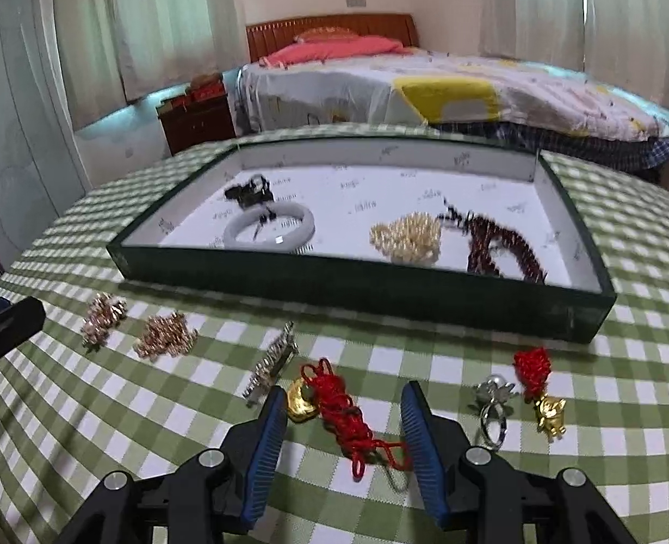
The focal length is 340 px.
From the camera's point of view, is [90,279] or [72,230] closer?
[90,279]

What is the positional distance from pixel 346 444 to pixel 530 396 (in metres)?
0.08

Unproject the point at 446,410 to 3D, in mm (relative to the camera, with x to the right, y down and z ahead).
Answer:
(47, 57, 125)

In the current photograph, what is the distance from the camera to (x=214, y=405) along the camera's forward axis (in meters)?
0.14

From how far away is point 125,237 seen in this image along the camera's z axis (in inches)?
9.24

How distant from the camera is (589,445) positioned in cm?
9.6

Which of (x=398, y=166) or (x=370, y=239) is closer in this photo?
(x=370, y=239)

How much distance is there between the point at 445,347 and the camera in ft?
0.49

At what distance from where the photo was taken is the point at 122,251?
208 millimetres

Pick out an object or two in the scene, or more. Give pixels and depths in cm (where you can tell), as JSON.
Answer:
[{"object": "dark green tray", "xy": [353, 288], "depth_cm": 16.5}, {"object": "ring", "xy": [493, 402]}, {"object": "silver brooch", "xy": [272, 364], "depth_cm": 14.9}]

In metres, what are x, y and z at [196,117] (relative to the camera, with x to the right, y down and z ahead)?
(-0.872, -1.007, 1.844)

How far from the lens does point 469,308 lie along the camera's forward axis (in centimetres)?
14.9

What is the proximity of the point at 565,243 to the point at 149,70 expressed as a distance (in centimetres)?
251.6

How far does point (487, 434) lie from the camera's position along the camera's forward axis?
112 mm

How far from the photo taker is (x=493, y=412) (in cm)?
12.0

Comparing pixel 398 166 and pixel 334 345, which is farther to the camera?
pixel 398 166

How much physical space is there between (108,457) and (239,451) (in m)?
0.11

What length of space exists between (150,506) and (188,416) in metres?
0.08
